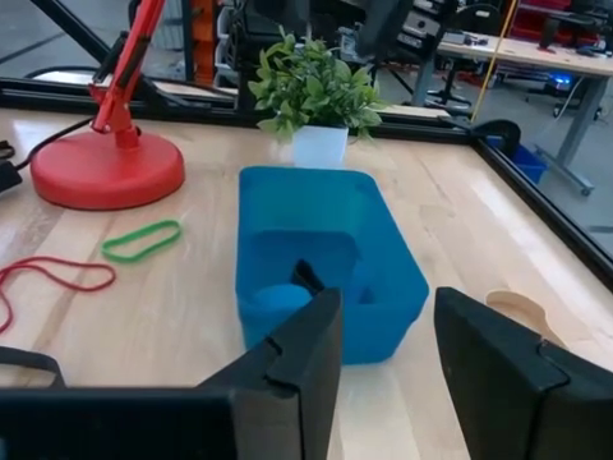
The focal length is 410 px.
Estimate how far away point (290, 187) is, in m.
0.401
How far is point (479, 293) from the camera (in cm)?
38.9
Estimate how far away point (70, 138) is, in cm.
46.3
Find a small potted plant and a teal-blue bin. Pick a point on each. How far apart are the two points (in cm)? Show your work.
Small potted plant: at (321, 97), depth ≈ 45.5 cm
Teal-blue bin: at (314, 212), depth ≈ 41.8 cm
Offset in the image plane ≈ 12.9 cm
Depth offset = 45.5 − 41.8 = 3.7 cm
Distance = √(offset in the image plane² + depth offset²) = √(12.9² + 3.7²) = 13.4 cm
